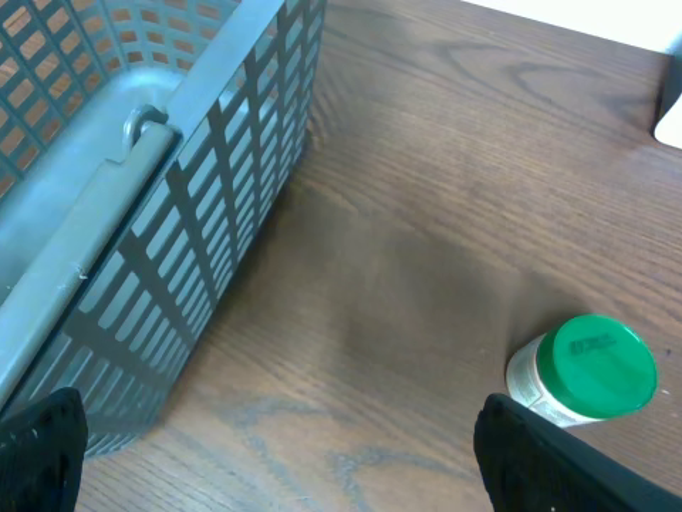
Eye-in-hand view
Is the green-lidded jar at (583, 371) located on the left relative to the gripper in this image? Return a boolean. False
Along the approach axis only, how far from the fingertips to the green-lidded jar at (583, 371) (millimeters)? 164
